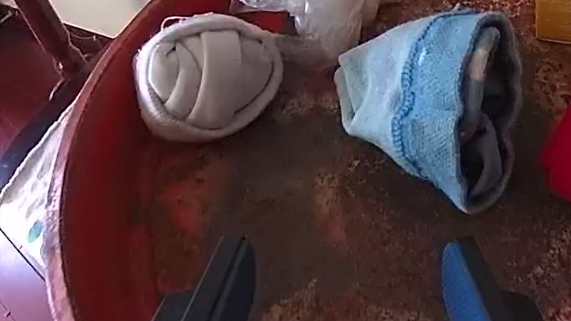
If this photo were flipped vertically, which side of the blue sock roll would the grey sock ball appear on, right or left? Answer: left
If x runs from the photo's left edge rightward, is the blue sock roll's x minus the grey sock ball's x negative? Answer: no
